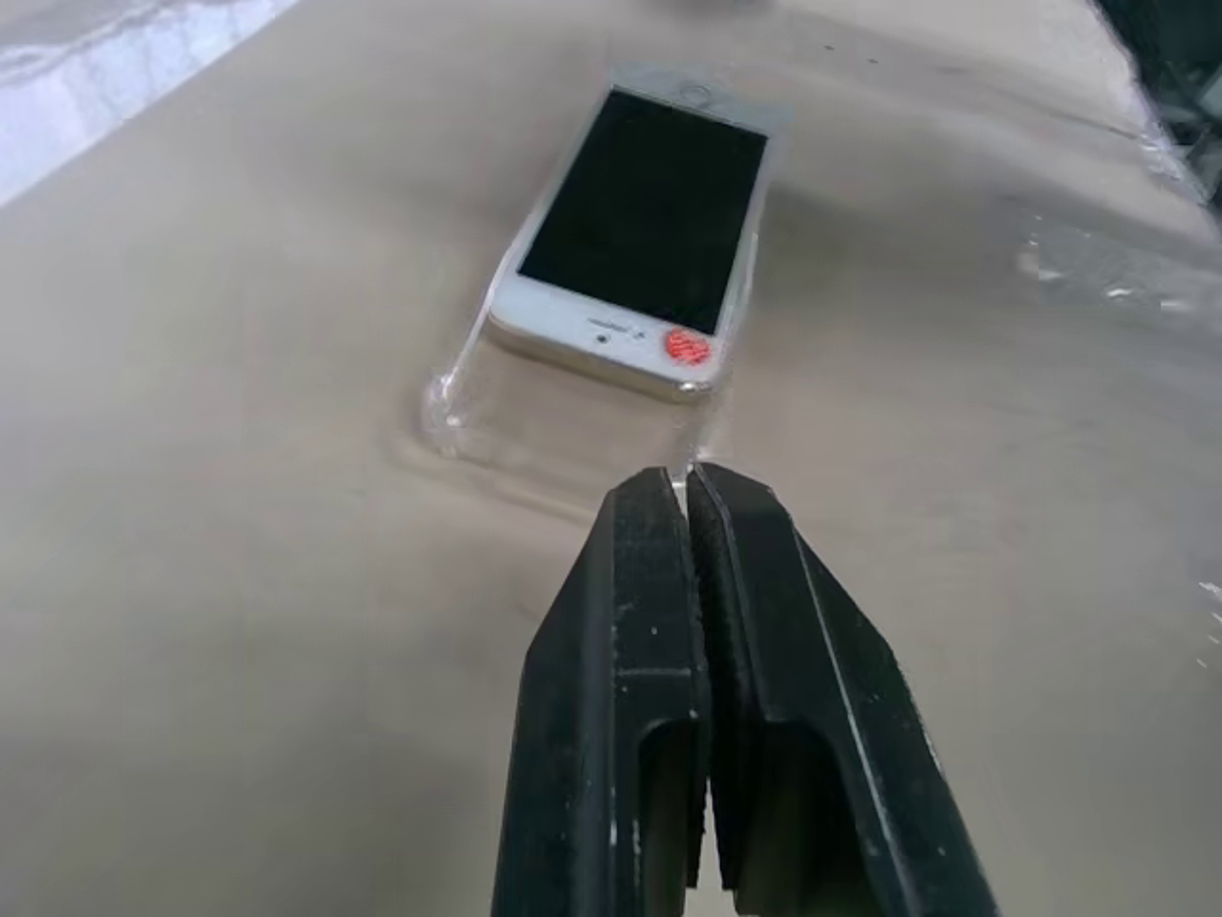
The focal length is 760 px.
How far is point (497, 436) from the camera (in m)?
0.145
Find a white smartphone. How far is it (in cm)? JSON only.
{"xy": [621, 281], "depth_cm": 16.8}
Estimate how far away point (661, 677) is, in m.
0.060
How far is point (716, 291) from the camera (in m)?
0.173
